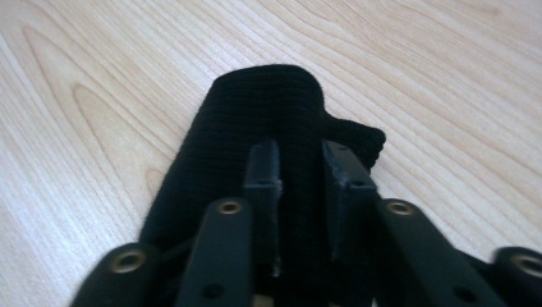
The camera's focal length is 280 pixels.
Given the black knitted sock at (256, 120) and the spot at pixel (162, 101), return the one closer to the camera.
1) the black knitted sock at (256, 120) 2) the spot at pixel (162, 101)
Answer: 1) the black knitted sock at (256, 120)
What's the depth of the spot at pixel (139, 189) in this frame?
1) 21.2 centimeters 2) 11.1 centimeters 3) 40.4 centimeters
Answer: 2) 11.1 centimeters
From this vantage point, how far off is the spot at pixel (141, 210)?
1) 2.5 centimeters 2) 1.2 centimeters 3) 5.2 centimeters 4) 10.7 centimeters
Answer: 4) 10.7 centimeters
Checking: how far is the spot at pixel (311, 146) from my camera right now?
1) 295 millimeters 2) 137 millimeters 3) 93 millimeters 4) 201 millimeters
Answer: 3) 93 millimeters
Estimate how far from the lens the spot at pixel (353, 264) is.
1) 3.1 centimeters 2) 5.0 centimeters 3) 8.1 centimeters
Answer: 3) 8.1 centimeters
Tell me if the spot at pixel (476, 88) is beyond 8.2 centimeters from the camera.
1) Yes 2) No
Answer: 1) Yes
